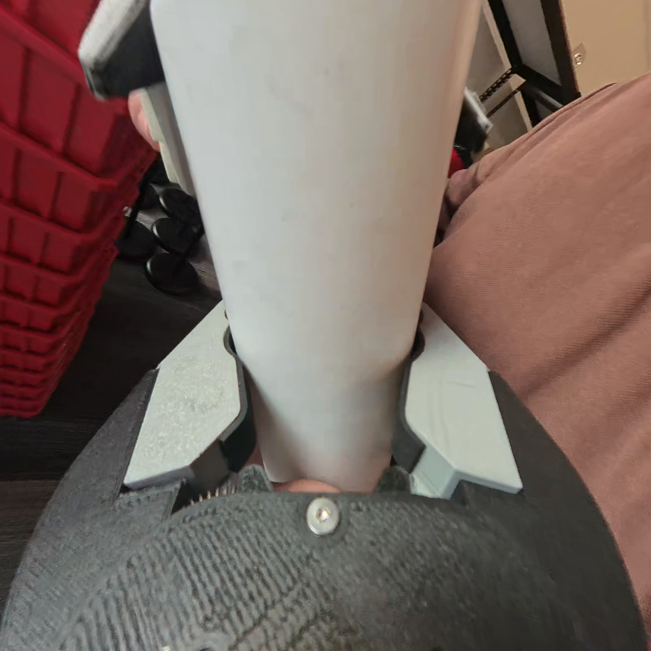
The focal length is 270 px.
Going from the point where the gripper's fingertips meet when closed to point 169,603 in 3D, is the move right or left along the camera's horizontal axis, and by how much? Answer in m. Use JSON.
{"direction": "left", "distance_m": 0.023}

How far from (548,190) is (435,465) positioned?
0.927ft

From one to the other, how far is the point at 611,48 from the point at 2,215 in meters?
3.203

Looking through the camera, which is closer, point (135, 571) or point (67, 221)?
point (135, 571)

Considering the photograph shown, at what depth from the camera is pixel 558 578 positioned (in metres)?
0.045

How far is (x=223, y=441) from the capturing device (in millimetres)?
67

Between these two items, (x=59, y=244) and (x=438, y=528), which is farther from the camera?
(x=59, y=244)

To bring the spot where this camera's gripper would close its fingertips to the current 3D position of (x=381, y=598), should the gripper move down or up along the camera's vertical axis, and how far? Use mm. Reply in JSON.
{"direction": "down", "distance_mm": 56}

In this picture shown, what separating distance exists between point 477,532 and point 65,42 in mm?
375

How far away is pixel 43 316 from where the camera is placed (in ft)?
1.507

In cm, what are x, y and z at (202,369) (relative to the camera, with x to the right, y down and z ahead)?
(-4.0, 1.4, 8.8)

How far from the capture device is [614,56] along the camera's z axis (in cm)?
184.3

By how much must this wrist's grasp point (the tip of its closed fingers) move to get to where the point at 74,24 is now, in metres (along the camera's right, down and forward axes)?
(-0.185, -0.208, 0.049)

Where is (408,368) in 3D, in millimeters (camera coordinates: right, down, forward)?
(27, 14, 90)

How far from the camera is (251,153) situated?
5.6cm

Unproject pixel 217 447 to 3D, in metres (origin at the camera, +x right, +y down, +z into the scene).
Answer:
(-0.026, 0.029, 0.066)

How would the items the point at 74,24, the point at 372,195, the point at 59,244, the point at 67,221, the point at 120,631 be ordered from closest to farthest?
the point at 120,631, the point at 372,195, the point at 74,24, the point at 67,221, the point at 59,244

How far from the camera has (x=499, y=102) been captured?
6.380 feet

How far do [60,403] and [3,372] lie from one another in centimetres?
38.7

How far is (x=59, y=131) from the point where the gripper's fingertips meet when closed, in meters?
0.315

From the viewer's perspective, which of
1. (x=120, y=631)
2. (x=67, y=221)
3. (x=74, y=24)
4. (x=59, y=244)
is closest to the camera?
(x=120, y=631)

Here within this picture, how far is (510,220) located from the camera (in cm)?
24.7

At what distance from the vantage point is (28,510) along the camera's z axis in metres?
0.731

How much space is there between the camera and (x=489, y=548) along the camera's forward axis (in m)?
0.046

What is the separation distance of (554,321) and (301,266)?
229 mm

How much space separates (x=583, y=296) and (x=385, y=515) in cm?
24.3
